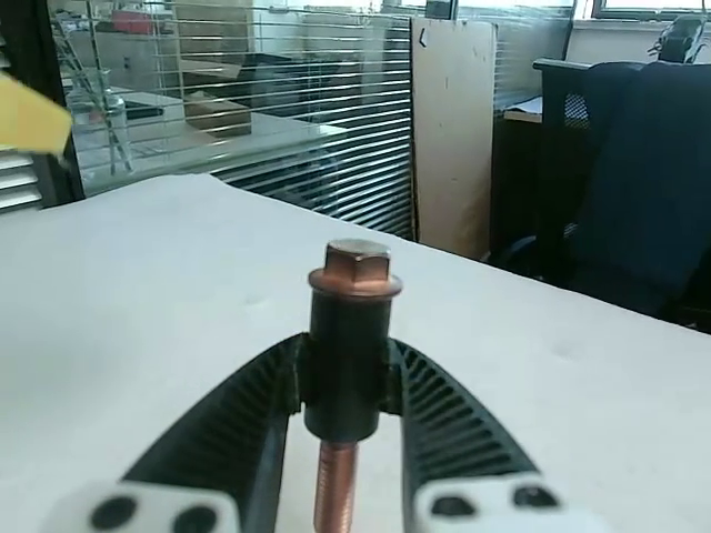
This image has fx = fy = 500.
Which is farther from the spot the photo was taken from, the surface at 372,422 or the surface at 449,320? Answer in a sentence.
Checking the surface at 372,422 against the surface at 449,320, the farther from the camera turns out to be the surface at 449,320.
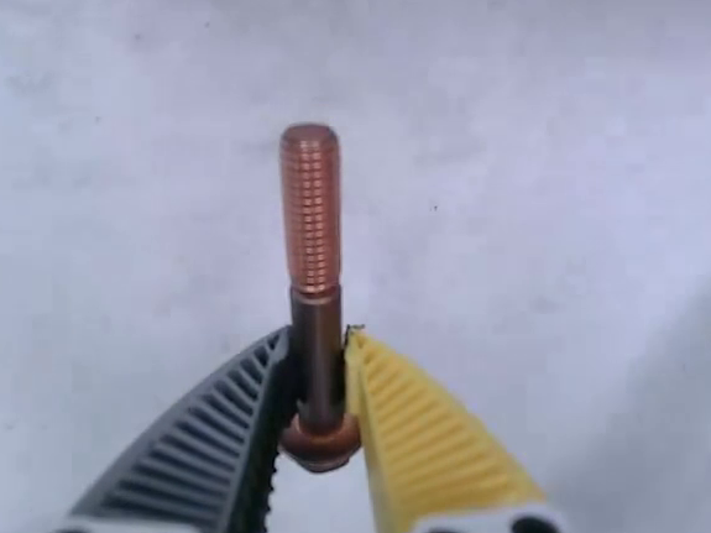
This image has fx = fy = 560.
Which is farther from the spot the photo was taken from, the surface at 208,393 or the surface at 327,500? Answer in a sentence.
Checking the surface at 208,393 against the surface at 327,500, the farther from the camera turns out to be the surface at 327,500.
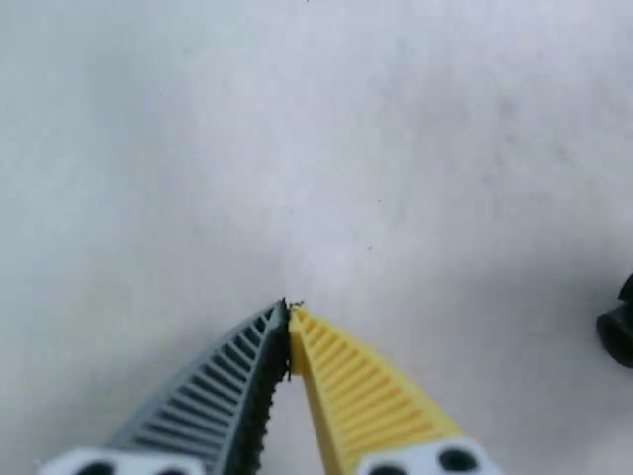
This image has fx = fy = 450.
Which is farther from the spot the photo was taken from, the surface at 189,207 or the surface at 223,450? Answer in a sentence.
Checking the surface at 189,207 against the surface at 223,450, the farther from the camera turns out to be the surface at 189,207.
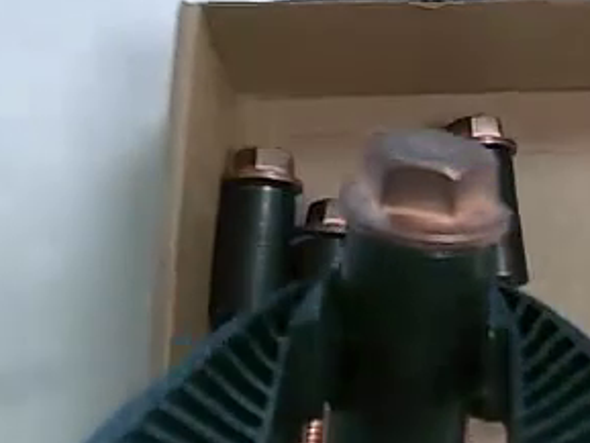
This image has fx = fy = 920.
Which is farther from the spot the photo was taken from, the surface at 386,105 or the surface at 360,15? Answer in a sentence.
Checking the surface at 386,105 against the surface at 360,15, the farther from the camera turns out to be the surface at 386,105.
